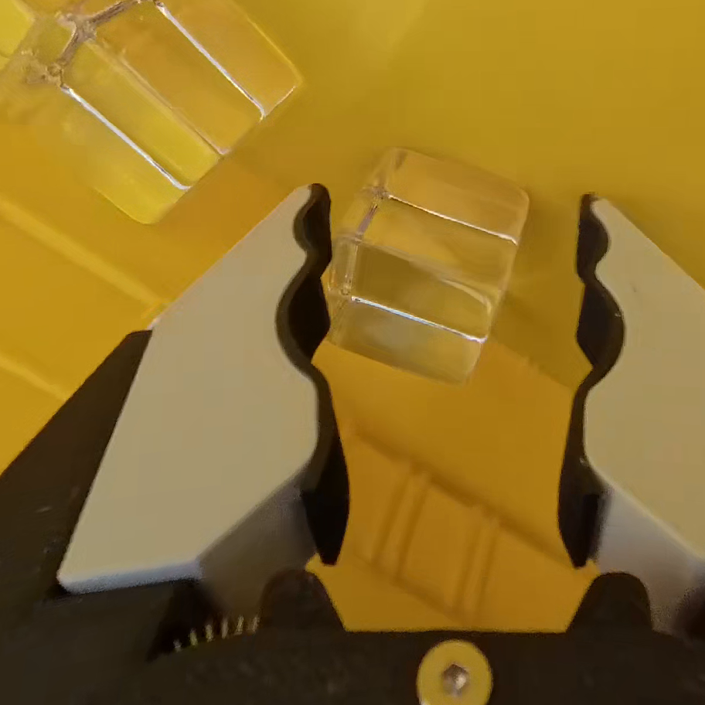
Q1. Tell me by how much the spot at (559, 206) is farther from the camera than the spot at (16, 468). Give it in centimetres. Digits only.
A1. 6.4

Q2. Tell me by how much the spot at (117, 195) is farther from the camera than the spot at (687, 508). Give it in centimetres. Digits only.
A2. 8.2

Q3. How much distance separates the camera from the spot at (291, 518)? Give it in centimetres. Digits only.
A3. 7.4

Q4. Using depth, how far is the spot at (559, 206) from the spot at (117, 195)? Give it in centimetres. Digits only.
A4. 10.4

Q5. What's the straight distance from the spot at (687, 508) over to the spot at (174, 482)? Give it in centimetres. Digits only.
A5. 5.7

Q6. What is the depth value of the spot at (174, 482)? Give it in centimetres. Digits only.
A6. 7.8

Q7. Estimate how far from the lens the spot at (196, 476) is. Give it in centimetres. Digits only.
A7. 7.8

